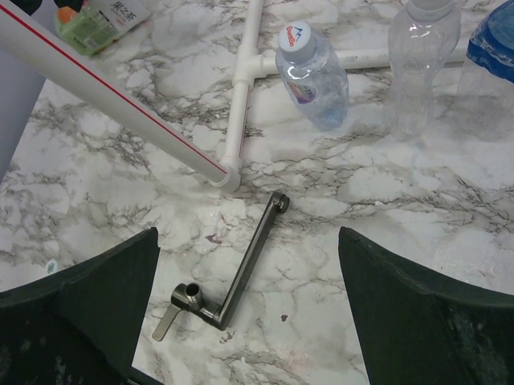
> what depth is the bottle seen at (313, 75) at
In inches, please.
12 in.
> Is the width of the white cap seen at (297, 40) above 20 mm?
Yes.
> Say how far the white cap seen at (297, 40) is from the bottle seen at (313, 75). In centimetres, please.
4 cm.
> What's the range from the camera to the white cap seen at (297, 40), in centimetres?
28 cm.
